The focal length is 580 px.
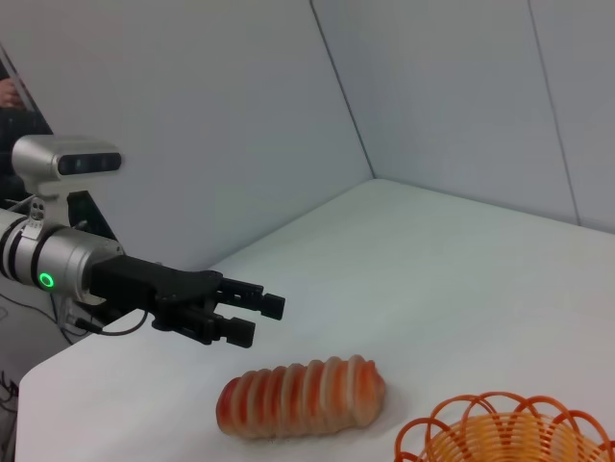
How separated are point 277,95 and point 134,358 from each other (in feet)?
1.49

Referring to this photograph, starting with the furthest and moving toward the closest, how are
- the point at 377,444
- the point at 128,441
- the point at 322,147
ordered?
the point at 322,147 > the point at 128,441 > the point at 377,444

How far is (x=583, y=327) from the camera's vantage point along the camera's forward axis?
0.50 metres

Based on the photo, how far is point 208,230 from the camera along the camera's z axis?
3.106 feet

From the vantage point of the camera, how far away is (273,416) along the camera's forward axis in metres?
0.50

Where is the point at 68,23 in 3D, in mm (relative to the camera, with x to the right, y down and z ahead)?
(-330, -281, 791)

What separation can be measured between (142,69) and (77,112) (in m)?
0.11

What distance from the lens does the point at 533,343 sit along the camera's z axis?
505 millimetres

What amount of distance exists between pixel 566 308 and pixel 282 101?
0.57m

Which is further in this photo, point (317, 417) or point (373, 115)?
point (373, 115)

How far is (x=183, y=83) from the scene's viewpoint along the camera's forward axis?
871mm

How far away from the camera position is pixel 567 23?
1.694 feet

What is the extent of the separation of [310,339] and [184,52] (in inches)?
18.73

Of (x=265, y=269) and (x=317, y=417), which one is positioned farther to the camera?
(x=265, y=269)

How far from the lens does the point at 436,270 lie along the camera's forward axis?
674 millimetres

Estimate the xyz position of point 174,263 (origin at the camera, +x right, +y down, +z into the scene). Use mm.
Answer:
(-224, 50, 937)

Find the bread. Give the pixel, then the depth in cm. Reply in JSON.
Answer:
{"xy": [300, 395], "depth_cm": 49.1}

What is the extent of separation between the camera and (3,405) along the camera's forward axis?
87.35 inches
